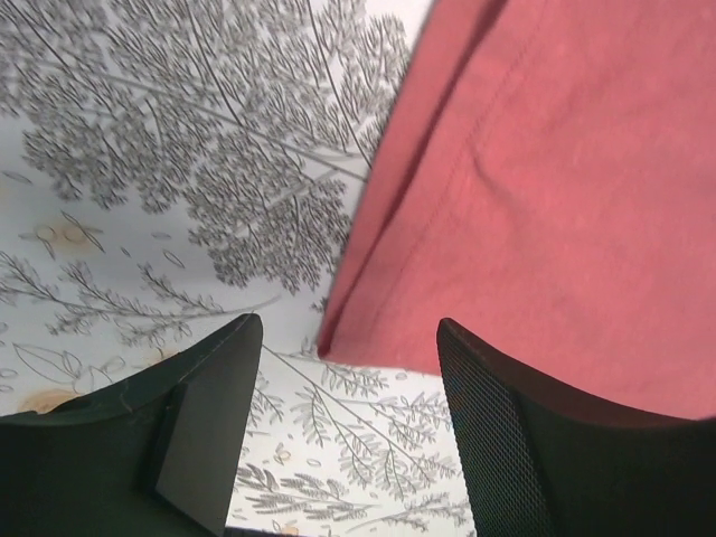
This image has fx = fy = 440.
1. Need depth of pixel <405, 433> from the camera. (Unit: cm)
I'd estimate 22.2cm.
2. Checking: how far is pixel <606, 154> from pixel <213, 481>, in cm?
My estimate is 16.8cm.
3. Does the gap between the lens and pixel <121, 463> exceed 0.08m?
No.
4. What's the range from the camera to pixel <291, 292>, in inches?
Estimated at 6.8in.
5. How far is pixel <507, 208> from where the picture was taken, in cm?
Around 16.6cm.
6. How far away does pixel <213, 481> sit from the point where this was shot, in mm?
101mm.
